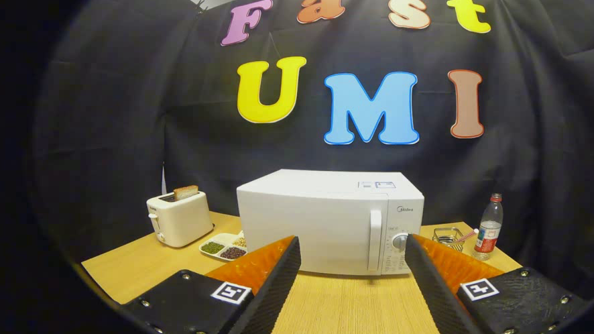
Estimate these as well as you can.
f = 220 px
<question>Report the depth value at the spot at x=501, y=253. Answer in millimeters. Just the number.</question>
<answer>351</answer>
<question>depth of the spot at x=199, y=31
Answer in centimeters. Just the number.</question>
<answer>95.3</answer>
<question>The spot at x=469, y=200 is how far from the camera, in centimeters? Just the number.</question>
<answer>61.7</answer>
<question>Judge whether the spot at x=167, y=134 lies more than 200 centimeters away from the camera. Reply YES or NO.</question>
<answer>NO</answer>
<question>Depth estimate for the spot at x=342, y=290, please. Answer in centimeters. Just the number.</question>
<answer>40.1</answer>
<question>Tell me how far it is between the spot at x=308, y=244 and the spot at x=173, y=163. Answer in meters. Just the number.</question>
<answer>0.901</answer>
